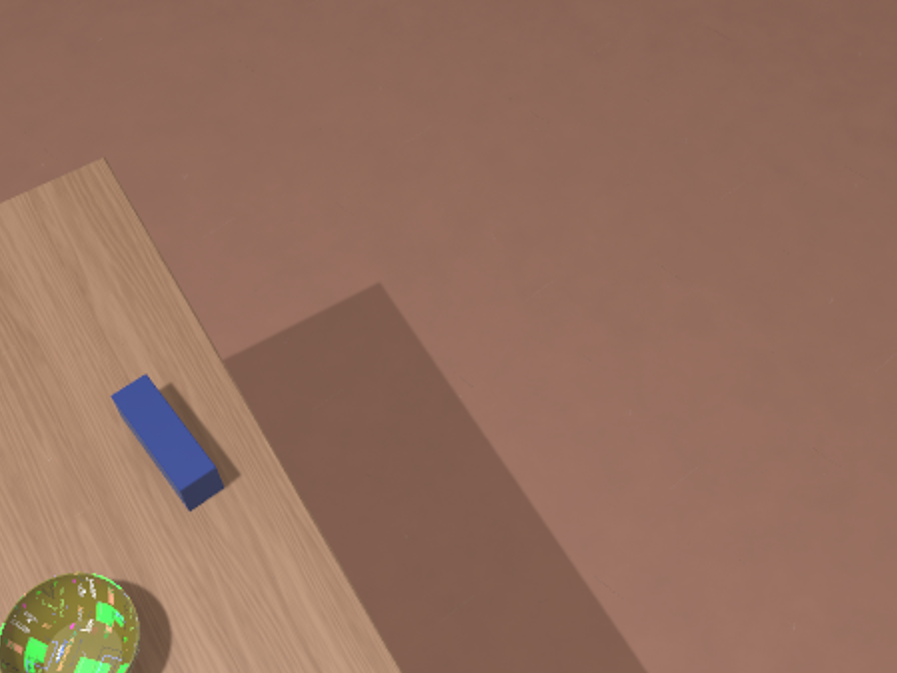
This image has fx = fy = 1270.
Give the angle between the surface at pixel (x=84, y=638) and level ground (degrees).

about 0 deg

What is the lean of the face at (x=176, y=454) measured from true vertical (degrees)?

about 90 deg

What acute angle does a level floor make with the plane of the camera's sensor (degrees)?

about 32 deg

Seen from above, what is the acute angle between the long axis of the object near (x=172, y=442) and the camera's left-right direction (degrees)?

about 52 deg

